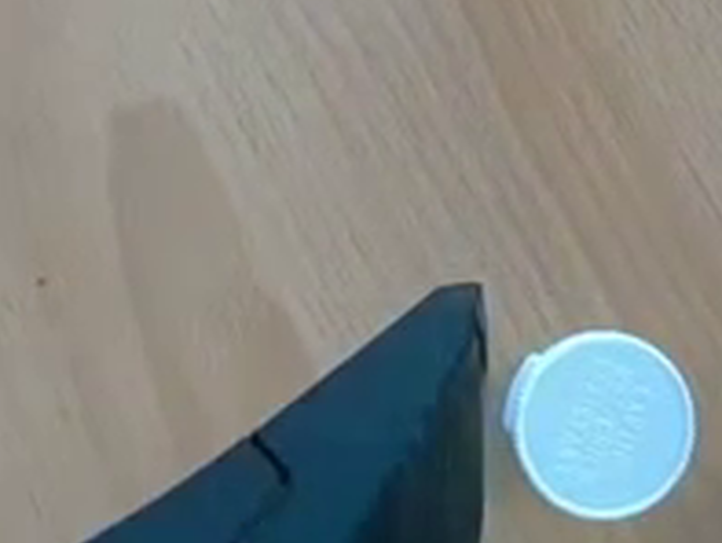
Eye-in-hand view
Question: How far does the camera sit from point (141, 321)? Use mm. Answer in a sentence.
Answer: The distance between the camera and point (141, 321) comes out to 239 millimetres.

Question: how far point (203, 368) from point (141, 321)
Use mm. Answer in a sentence.
Answer: A straight line from point (203, 368) to point (141, 321) would be 15 millimetres long.

Question: Report the depth value at point (174, 475). Use mm. Answer in a sentence.
Answer: The range from the camera to point (174, 475) is 237 millimetres.

